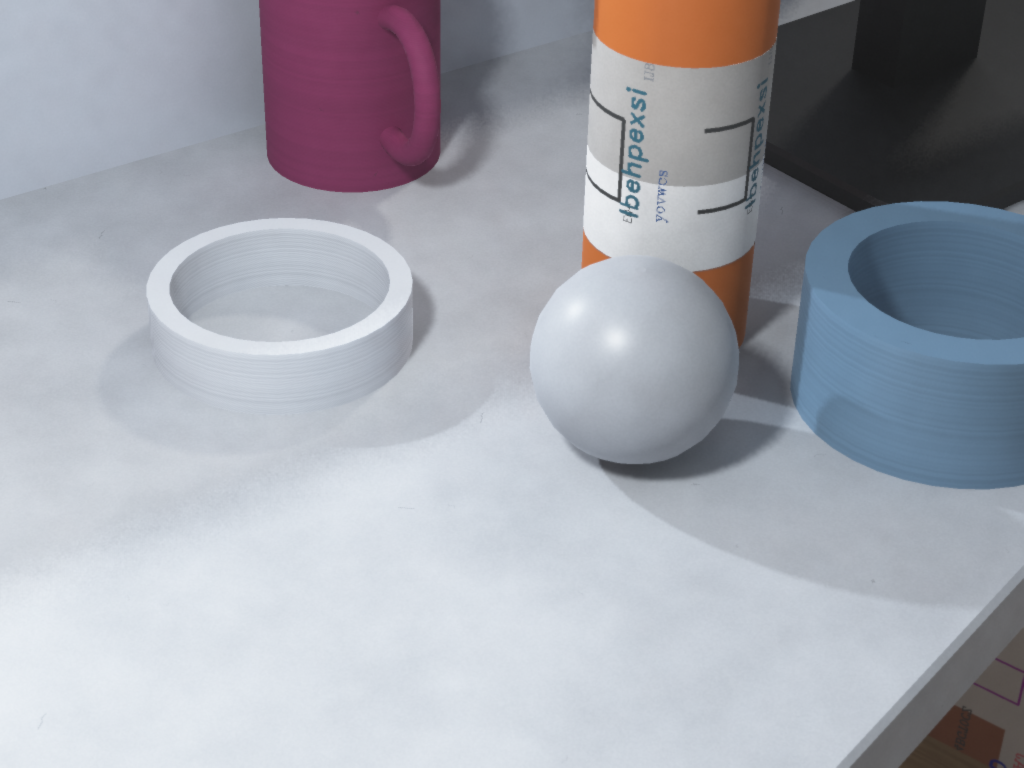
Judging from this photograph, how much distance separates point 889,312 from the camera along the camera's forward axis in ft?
2.269

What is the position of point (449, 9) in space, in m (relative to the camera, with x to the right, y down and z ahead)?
(-0.028, -0.165, 0.861)

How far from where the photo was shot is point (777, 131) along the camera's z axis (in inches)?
32.01

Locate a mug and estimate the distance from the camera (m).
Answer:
(351, 91), 0.757 m

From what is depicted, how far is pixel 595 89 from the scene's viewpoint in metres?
0.642

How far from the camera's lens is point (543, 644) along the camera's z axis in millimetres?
560

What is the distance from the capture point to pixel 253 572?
584mm

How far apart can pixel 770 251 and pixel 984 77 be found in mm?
177

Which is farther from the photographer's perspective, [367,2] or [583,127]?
[583,127]

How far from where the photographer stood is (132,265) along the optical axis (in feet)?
2.397

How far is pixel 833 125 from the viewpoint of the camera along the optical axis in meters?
0.819

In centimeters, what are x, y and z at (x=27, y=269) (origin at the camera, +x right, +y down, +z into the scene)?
(-18.0, -4.3, 72.6)

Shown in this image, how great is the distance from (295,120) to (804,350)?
239 mm

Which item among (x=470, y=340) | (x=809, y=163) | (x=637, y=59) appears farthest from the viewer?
(x=809, y=163)

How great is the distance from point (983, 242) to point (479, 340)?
0.586 ft

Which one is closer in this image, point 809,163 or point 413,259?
point 413,259

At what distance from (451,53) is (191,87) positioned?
0.131 meters

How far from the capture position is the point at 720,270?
66.1 cm
